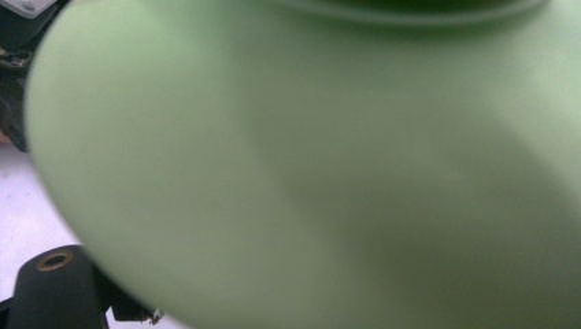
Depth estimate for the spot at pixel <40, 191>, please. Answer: 9 inches.
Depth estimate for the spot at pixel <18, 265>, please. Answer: 8 inches.
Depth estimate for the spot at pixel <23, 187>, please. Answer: 9 inches.
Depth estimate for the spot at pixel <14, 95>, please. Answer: 8 inches.
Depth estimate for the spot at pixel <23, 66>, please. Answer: 8 inches.
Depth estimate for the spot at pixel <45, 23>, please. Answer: 8 inches.
